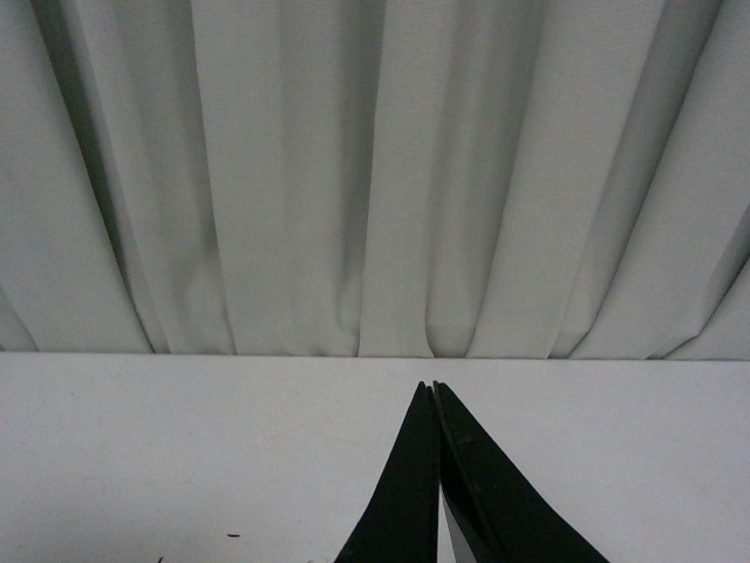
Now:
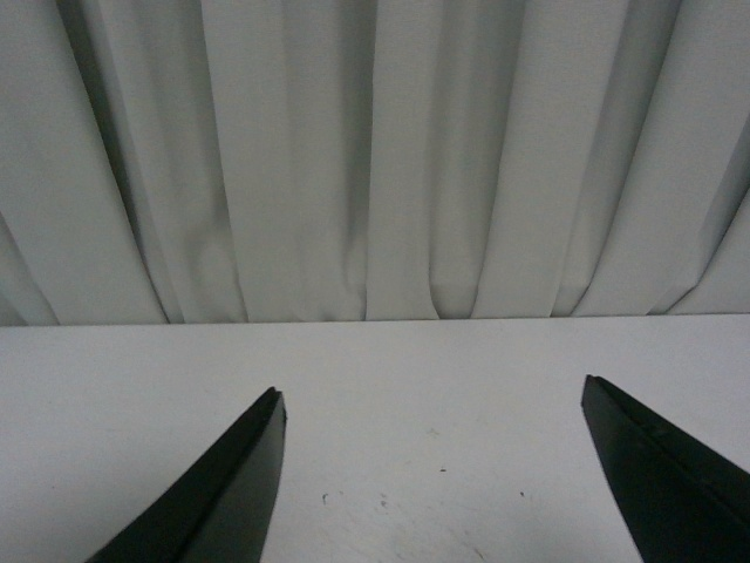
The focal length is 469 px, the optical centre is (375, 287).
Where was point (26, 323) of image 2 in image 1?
[3, 348]
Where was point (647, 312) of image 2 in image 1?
[646, 357]
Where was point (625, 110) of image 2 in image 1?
[637, 160]
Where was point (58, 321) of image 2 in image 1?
[36, 347]
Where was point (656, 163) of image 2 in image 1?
[667, 216]
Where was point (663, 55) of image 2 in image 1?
[680, 106]
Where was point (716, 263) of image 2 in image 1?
[720, 313]
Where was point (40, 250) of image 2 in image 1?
[16, 277]
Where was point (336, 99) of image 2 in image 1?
[335, 138]
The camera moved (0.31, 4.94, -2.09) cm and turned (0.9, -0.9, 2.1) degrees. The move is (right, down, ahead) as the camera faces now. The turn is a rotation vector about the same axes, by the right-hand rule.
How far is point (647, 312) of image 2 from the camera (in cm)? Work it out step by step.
Match in image 1: (646, 357)
Lens distortion: small
With the camera's turn undone = (646, 357) rotated by (-0.9, 0.9, -2.1) degrees = (659, 355)
Disparity in y = 355 - 312 = 43 px
Pixels from centre = 355 - 287 = 68 px
Depth = (focal length · move down - pixels from centre · move ahead) / disparity = (469 · 4.94 - 68 · (-2.09)) / 43 = (2316.86 - (-142.12)) / 43 = 2458.98 / 43 = 57.2 cm
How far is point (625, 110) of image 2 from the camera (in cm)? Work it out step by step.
Match in image 1: (637, 160)
Lens distortion: small
With the camera's turn undone = (637, 160) rotated by (-0.9, 0.9, -2.1) degrees = (641, 157)
Disparity in y = 157 - 110 = 47 px
Pixels from centre = 157 - 287 = -130 px
Depth = (focal length · move down - pixels from centre · move ahead) / disparity = (469 · 4.94 - (-130) · (-2.09)) / 47 = (2316.86 - 271.7) / 47 = 2045.16 / 47 = 43.5 cm
